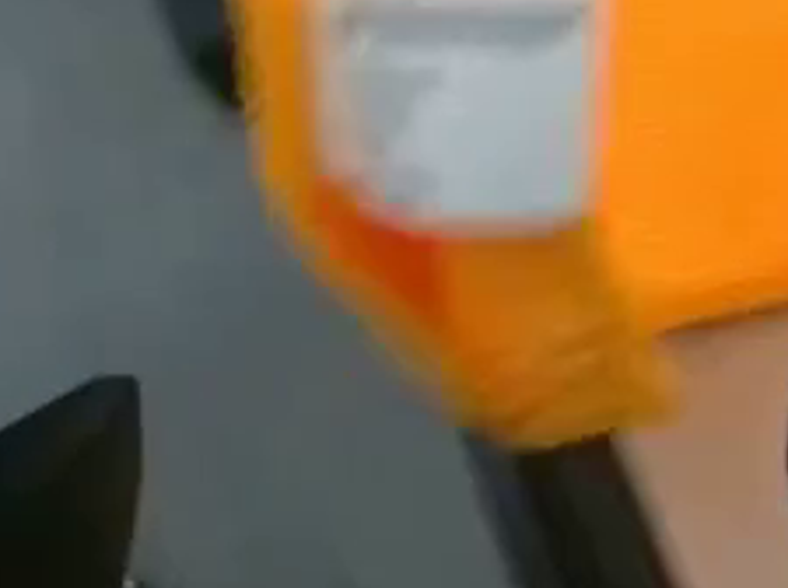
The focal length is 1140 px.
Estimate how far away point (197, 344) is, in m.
1.140
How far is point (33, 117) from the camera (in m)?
1.324
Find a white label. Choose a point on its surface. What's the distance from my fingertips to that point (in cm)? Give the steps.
Where the fingertips would meet: at (490, 416), depth ≈ 10.9 cm
White label: at (457, 96), depth ≈ 9.4 cm
Forward = object depth - fingertip depth = 9.4 - 10.9 = -1.5 cm
Right of the fingertips ≈ -0.4 cm
Down from the fingertips ≈ -2.9 cm
Straight-line distance = √(forward² + right² + down²) = √((-1.5)² + (-0.4)² + (-2.9)²) = 3.3 cm
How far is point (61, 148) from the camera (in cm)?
129.1
